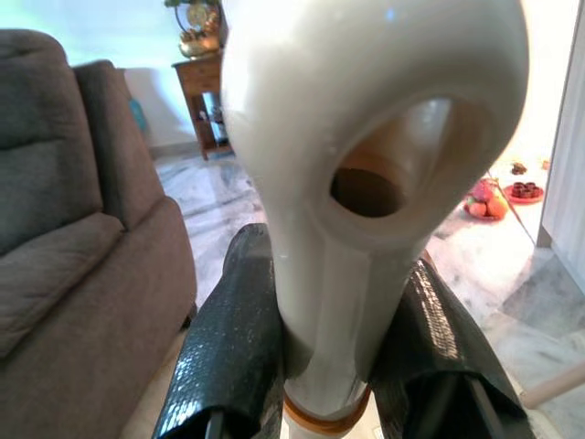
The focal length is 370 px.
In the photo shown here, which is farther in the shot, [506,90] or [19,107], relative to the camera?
[19,107]

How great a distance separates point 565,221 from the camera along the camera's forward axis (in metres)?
1.086

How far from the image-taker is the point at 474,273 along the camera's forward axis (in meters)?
1.240

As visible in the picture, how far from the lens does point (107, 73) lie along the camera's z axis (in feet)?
3.039

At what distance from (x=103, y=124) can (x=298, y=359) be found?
987mm

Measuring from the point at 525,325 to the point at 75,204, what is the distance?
3.930ft

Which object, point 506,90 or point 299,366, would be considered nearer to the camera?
point 506,90

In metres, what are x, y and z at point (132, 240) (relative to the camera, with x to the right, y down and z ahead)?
(-0.403, 0.061, 0.933)

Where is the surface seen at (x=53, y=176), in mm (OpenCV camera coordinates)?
(-533, -88, 825)

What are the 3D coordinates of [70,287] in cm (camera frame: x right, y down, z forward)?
(-47.2, 15.1, 78.7)

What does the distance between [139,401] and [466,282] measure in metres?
1.033

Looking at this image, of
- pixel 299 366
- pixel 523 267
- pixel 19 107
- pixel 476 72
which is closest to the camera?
pixel 476 72

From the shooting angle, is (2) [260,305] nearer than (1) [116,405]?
Yes

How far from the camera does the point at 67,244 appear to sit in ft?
2.626

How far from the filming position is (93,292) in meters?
0.814

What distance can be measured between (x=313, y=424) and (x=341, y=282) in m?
0.052

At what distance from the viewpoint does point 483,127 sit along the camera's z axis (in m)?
0.053

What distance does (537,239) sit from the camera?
4.310ft

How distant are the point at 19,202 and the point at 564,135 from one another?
1.408m

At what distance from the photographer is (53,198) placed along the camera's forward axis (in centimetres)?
83.0

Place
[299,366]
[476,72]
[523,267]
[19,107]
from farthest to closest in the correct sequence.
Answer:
[523,267], [19,107], [299,366], [476,72]

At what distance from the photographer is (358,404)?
0.086 metres

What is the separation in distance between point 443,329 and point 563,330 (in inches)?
46.66
